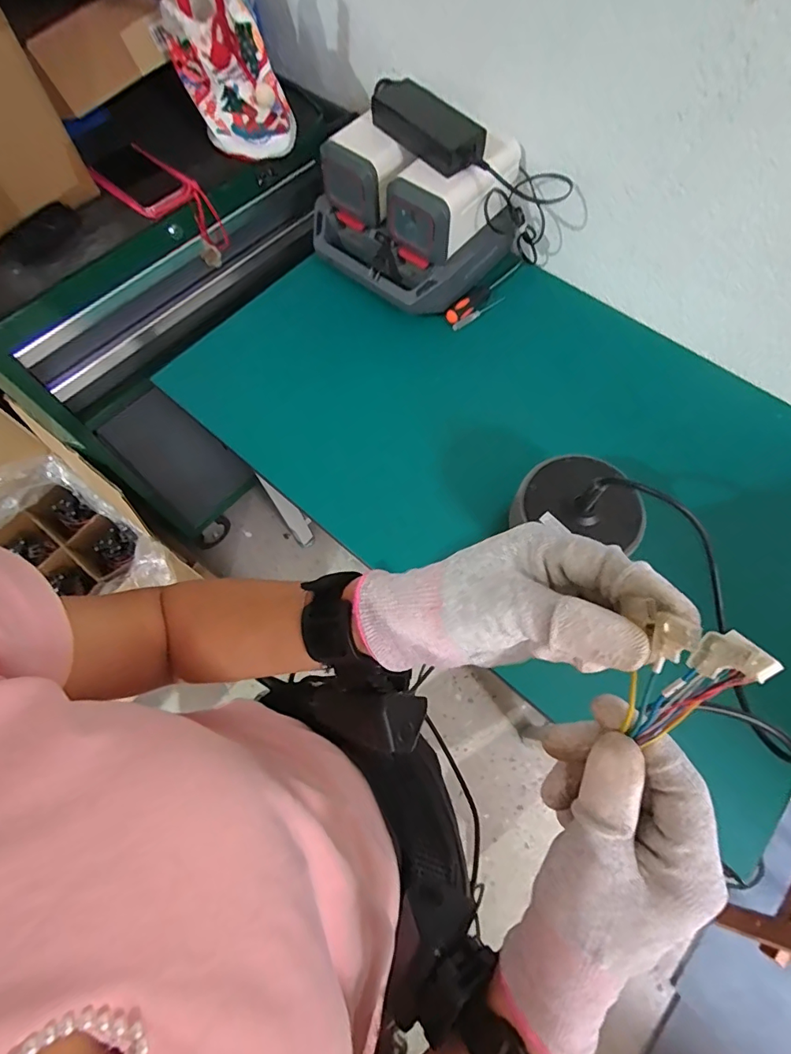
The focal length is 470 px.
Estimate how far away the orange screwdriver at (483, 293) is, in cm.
77.2
